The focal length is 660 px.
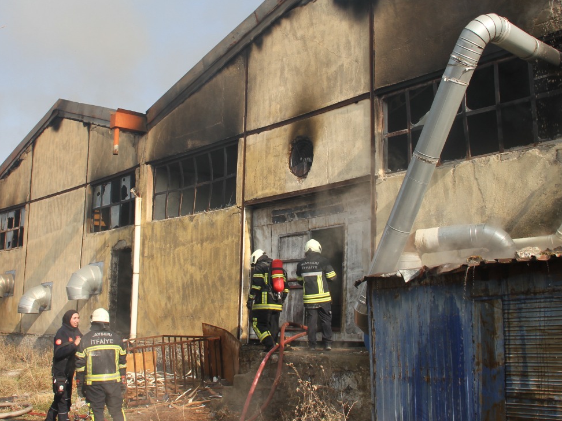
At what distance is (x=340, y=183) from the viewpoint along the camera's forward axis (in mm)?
9703

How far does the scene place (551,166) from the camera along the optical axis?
7.39 meters

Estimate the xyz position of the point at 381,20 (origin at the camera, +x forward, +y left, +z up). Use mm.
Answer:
(9413, -1436, 2733)

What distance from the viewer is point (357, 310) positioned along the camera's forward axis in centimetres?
769

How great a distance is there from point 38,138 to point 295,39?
1059 cm

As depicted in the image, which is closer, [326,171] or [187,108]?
[326,171]

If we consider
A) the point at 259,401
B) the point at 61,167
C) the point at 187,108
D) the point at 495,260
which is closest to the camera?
the point at 495,260

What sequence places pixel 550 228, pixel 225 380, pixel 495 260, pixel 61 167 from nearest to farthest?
1. pixel 495 260
2. pixel 550 228
3. pixel 225 380
4. pixel 61 167

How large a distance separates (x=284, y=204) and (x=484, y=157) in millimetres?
3697

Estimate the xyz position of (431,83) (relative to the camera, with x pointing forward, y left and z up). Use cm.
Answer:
(878, -200, 169)

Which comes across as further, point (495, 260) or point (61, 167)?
point (61, 167)

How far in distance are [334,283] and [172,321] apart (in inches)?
155

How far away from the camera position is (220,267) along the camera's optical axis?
1157 centimetres

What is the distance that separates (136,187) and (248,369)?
18.8 ft

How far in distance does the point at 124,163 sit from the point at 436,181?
8.30m

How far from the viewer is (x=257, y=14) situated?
11485mm

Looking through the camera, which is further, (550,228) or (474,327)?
(550,228)

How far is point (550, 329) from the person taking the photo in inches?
214

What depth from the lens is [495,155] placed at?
7.96 metres

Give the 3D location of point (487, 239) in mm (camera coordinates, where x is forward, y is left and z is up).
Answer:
(7380, -2268, -314)

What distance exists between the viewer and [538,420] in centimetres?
535

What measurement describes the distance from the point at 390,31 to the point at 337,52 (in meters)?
1.06

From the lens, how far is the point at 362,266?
30.7 feet
